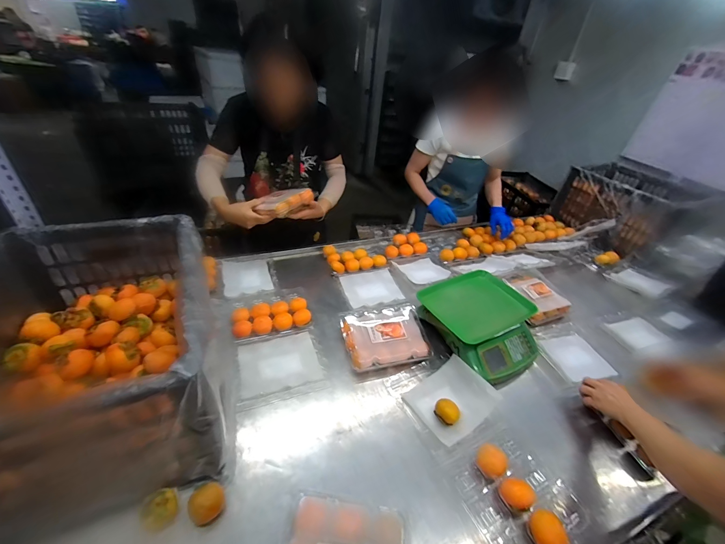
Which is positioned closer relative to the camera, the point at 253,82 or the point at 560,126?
the point at 253,82

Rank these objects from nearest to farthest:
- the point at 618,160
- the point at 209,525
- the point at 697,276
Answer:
the point at 209,525
the point at 697,276
the point at 618,160

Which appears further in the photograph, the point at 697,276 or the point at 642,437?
the point at 697,276

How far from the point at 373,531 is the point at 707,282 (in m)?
1.46

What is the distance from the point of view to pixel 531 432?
734 mm

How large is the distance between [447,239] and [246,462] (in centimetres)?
109.0

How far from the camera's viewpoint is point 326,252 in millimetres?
1192

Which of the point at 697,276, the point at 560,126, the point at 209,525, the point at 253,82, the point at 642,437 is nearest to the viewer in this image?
the point at 209,525

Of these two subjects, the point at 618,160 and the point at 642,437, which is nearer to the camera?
the point at 642,437

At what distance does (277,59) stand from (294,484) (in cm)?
109.9

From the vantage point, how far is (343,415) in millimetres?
700

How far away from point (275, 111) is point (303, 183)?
0.25 meters

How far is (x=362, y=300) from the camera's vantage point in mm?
1022

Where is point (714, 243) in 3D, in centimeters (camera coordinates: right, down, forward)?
(126.5, -10.1, 111.8)

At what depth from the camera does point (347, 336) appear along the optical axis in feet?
2.68

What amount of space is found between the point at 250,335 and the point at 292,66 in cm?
80.9

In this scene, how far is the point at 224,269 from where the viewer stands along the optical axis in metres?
1.04

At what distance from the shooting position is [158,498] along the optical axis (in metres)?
0.50

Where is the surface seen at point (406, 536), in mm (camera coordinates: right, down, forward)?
(71, 430, 505)

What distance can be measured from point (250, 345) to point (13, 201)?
664 millimetres

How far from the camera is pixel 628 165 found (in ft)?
5.07

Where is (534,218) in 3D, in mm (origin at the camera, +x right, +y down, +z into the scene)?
(847, -265, 1533)

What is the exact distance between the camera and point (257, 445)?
0.63 meters
